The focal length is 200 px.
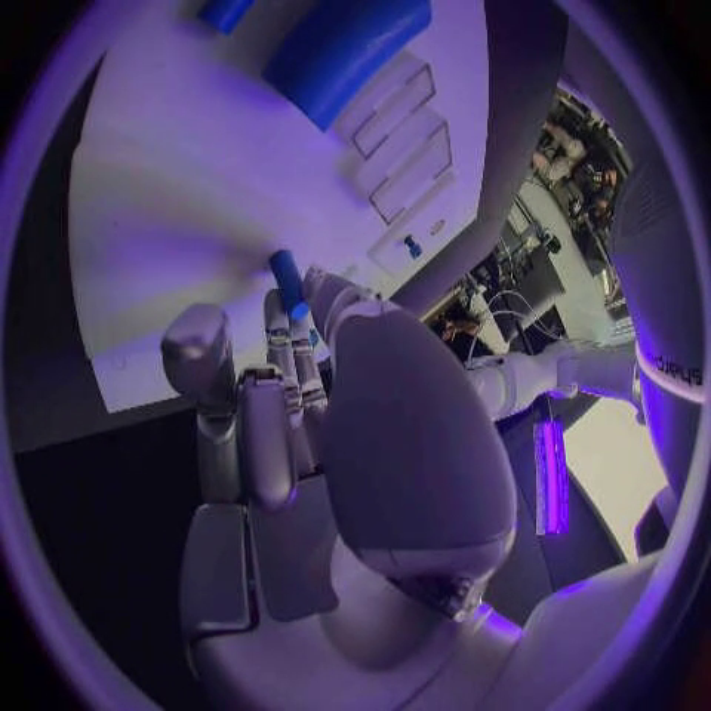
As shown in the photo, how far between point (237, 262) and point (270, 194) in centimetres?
4.3

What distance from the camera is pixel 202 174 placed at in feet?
0.198

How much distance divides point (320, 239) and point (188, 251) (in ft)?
0.309

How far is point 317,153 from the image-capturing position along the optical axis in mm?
87

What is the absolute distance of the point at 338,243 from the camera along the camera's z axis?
16.1cm

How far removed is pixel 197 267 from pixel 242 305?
0.182 feet

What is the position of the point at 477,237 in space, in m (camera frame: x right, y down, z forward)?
(0.284, -0.208, 0.360)

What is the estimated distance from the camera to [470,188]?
185 mm

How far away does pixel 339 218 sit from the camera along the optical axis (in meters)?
0.138

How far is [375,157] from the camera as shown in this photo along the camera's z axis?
95 millimetres

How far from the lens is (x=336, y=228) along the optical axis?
0.145 m

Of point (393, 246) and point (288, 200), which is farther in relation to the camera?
point (393, 246)

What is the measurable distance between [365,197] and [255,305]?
0.115 meters

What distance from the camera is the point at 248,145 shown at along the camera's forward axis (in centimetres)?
6.5

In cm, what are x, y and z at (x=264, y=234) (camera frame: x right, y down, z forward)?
(-5.4, -6.1, 11.1)

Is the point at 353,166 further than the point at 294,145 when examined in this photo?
Yes

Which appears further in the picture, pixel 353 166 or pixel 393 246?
pixel 393 246

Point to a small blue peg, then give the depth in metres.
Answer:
(286, 277), 0.117 metres
